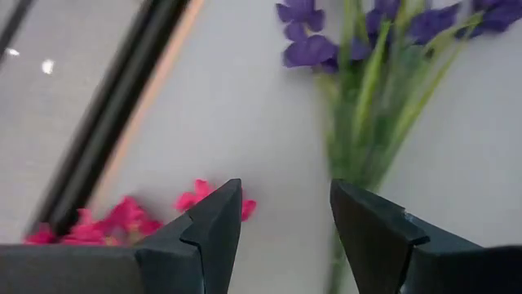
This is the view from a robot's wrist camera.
**To reach the purple sprig located at (367, 90), which way would the pink sprig located at (122, 219) need to slide across the image, right or left?**
Right.

**Looking at this image, if the gripper moves 20 millimetres forward, will the fingertips travel beyond the pink sprig located at (122, 219)? True or false?**
False.

